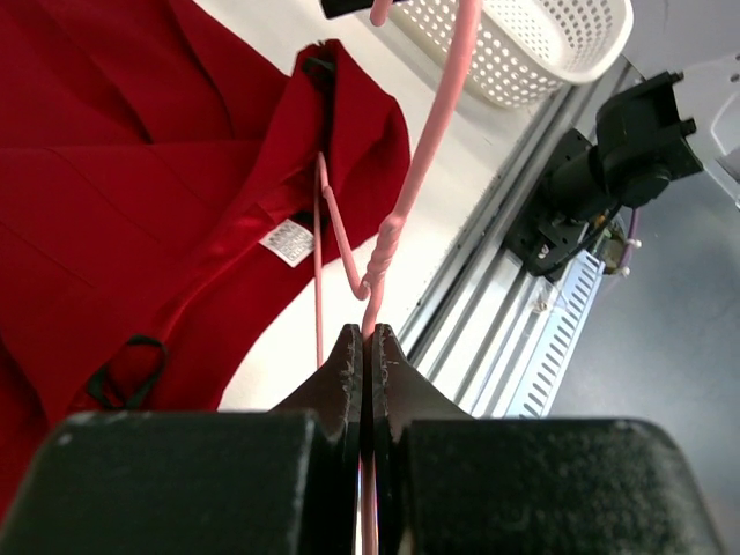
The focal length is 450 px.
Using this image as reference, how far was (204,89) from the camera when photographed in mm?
339

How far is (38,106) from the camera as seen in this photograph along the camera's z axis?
0.297m

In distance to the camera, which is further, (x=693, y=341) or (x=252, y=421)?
(x=693, y=341)

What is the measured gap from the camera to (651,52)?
0.609 m

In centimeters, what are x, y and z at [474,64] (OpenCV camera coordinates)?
(10.2, -21.9, 45.4)

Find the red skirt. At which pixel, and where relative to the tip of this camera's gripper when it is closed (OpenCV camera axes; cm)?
(140,174), offset (-15.1, -8.8, 14.4)

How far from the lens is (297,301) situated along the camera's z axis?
342 millimetres

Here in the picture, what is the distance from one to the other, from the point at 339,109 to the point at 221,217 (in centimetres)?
11.2

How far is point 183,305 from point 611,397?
1.308 feet

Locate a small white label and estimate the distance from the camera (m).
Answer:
(287, 242), 0.316 m

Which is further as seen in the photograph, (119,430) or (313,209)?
(313,209)

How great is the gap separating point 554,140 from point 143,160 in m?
0.432

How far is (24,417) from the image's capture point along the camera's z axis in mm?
236

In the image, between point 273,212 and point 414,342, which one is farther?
point 414,342

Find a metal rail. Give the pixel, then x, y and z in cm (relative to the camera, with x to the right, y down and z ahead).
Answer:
[509, 335], at (12.4, 5.0, 41.3)

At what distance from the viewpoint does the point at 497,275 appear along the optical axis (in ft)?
1.404

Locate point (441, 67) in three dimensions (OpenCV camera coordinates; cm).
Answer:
(7.2, -22.9, 48.1)

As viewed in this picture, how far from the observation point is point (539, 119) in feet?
1.715

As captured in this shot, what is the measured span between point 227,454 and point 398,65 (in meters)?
0.485

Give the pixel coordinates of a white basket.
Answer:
[544, 47]

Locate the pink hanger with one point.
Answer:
[434,139]

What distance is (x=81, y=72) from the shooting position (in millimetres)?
314
